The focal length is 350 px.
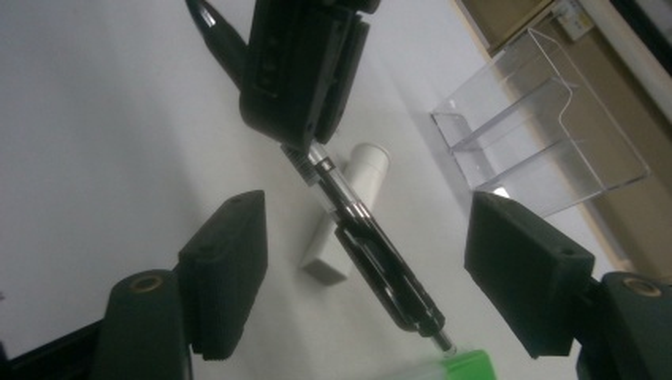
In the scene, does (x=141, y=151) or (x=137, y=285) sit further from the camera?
(x=141, y=151)

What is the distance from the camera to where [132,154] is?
155mm

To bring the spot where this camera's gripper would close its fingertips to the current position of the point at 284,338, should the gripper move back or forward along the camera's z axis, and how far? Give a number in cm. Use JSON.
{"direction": "forward", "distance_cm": 4.2}

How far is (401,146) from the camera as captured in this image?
0.273 meters

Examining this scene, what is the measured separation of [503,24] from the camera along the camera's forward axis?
156.1cm

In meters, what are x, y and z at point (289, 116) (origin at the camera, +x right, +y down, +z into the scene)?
(-0.013, -0.021, 0.096)

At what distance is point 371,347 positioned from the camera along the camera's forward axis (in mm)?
176

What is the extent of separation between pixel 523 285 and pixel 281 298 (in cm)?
11.3

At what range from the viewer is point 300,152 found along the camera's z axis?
0.109m

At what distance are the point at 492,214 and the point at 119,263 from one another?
0.133 metres

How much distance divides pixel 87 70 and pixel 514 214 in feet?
0.621

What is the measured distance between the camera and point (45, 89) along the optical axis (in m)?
0.147

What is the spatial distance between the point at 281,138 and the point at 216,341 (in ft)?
0.188

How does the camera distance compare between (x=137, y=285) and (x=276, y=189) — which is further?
(x=276, y=189)

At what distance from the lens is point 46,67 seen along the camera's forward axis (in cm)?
15.2

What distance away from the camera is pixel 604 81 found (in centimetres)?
129.8

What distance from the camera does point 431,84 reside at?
354mm

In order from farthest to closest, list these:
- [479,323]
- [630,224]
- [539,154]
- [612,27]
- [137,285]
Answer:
[630,224] > [612,27] > [539,154] > [479,323] > [137,285]

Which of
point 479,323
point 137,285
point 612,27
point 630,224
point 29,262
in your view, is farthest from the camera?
point 630,224

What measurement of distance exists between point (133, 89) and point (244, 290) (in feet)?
0.465

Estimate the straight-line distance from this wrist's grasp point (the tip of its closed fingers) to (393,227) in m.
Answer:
0.119

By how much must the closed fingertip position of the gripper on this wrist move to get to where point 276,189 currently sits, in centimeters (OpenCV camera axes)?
(-4.1, -0.7, 7.7)

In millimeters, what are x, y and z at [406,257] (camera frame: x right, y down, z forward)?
(45, 43, 219)

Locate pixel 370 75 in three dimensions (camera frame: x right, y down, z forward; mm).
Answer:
(30, -99, 296)

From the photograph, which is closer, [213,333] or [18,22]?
[213,333]

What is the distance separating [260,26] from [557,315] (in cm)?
9.5

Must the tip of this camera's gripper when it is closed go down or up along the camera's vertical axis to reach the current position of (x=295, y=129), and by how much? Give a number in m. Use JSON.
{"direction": "up", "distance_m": 0.024}
